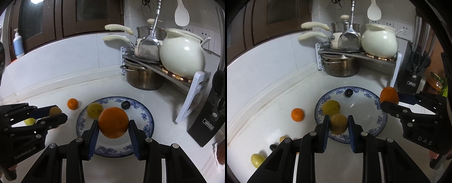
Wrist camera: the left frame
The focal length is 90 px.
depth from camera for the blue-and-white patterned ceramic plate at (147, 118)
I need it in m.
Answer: Roughly 0.243 metres from the viewpoint.
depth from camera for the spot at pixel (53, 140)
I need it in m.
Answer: Roughly 0.196 metres from the viewpoint.
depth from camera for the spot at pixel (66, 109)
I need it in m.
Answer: Roughly 0.306 metres from the viewpoint.
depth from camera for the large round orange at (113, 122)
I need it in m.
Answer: Roughly 0.095 metres from the viewpoint.
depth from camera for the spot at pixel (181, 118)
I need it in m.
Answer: Roughly 0.197 metres from the viewpoint.
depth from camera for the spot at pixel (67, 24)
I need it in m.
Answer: Roughly 0.356 metres from the viewpoint.
